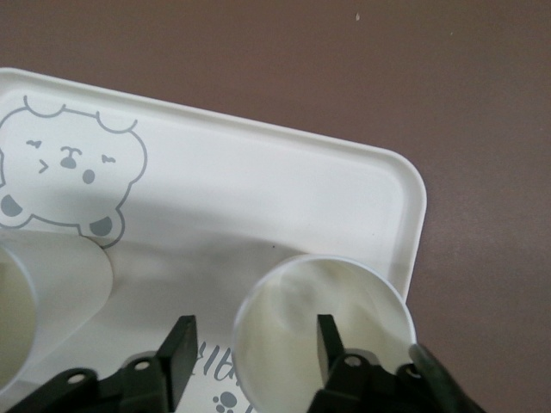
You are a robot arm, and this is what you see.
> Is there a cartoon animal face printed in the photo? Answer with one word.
Yes
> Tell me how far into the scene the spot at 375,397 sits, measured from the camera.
Looks like 10.2 cm.
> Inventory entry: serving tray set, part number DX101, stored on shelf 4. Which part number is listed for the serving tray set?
DX101
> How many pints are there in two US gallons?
There are 16 pints in two US gallons.
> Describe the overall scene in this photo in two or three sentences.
A white tray with rounded corners and a grey cartoon animal drawing rests on a plain brown surface. Two pale, round, open-ended containers that look like cups are on or above it. Black gripper fingers reach in from the bottom edge of the picture.
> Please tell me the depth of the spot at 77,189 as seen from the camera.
Depth: 22.3 cm.
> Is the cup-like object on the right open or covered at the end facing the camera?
Open
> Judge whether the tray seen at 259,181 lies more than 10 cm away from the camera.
yes
